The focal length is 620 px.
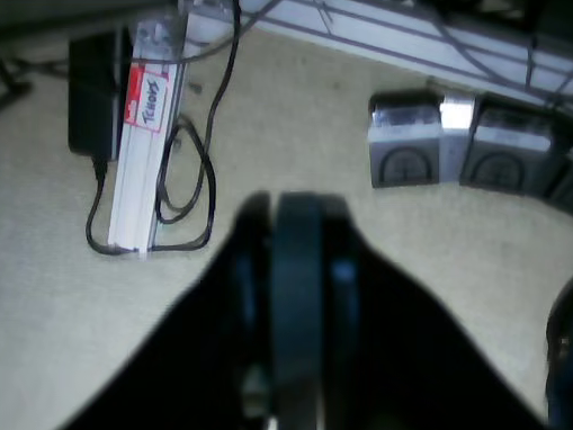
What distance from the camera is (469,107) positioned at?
2.662ft

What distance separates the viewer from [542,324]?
0.950 metres

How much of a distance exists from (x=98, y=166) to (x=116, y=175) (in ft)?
0.093

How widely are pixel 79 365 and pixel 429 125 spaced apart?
0.722 m

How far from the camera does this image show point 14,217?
100.4 cm

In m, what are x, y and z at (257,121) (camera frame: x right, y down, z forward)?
(-0.040, -0.130, 0.893)

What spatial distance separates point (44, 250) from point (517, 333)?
77.5cm

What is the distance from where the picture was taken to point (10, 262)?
1.031 m

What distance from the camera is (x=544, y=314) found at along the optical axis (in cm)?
94.3

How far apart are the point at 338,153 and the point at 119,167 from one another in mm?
306

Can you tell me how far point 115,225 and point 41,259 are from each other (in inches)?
7.81

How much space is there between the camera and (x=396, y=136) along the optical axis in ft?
2.806

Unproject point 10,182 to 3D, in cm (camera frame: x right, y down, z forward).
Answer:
(-42.7, -4.7, 98.2)

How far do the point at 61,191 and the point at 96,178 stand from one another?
2.93 inches

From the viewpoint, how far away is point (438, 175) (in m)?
0.871

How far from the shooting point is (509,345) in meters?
0.969

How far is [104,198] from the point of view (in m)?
0.961

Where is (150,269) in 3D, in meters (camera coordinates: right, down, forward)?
(-0.220, 0.091, 1.006)
